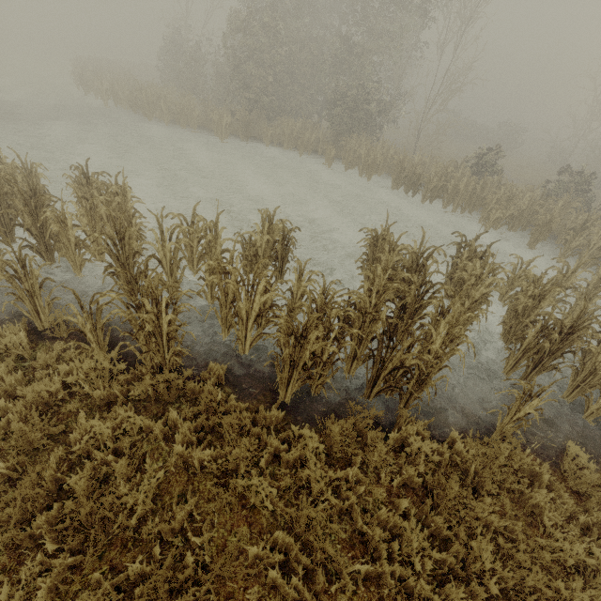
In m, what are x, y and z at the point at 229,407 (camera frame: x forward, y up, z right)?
(4.54, -1.61, -1.07)

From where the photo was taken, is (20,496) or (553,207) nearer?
(20,496)

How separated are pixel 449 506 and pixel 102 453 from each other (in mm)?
4217

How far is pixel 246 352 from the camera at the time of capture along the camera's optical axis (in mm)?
5559

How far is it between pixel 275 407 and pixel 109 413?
224 cm

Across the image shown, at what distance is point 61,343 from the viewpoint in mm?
4984

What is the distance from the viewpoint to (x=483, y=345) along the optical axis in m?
7.07

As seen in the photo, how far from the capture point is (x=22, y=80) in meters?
25.8

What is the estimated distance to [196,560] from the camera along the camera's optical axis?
3.21 metres

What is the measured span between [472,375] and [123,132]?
816 inches

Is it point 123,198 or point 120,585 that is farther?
point 123,198

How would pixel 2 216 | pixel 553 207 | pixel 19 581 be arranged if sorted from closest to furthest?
pixel 19 581, pixel 2 216, pixel 553 207

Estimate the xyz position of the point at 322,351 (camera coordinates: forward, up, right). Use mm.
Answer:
(4621, -787, 339)

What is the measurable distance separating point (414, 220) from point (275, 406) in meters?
11.5

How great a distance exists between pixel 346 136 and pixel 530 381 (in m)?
18.7

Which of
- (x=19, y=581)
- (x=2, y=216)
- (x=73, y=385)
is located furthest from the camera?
(x=2, y=216)

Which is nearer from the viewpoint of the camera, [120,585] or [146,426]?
[120,585]

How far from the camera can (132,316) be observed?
13.5 ft

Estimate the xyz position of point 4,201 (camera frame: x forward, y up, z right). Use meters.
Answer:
(6.65, 2.19, -6.55)

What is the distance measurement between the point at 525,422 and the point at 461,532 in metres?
1.97

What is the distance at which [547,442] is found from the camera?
16.7 feet

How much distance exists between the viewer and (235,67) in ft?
67.1

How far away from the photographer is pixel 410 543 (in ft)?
10.8
